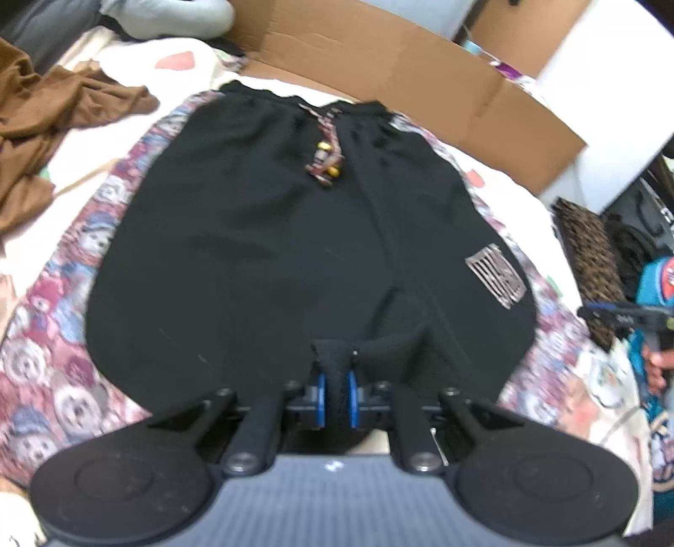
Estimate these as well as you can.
Q: Which is farther from the spot the photo was taken from, point (480, 439) or point (95, 325)?
A: point (95, 325)
Q: I need to know: is point (184, 351) nearer the camera than point (523, 211) is? True or false?
A: true
Q: What is the distance between the camera and point (530, 107) (cm)?
A: 44.6
Q: I'd like the distance from the camera to point (243, 333). Give it in cm.
A: 21.2
Q: How far does point (229, 333) lie from the point of view of this shot (cm)?
A: 20.8
Q: If I drew a straight line from point (95, 325) to point (530, 107), how long would it be (cm)?
A: 74.8
